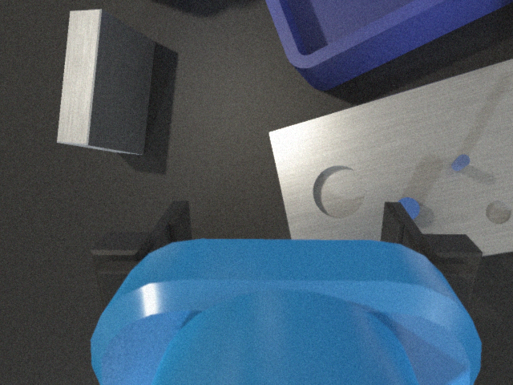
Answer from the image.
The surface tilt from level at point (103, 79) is 90 degrees.
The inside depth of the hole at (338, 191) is 7 millimeters.
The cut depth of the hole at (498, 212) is 4 millimeters.
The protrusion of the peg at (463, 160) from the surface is 25 millimeters.
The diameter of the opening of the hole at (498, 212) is 11 millimeters.
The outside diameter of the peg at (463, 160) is 6 millimeters.
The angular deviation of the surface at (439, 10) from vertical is 0 degrees.
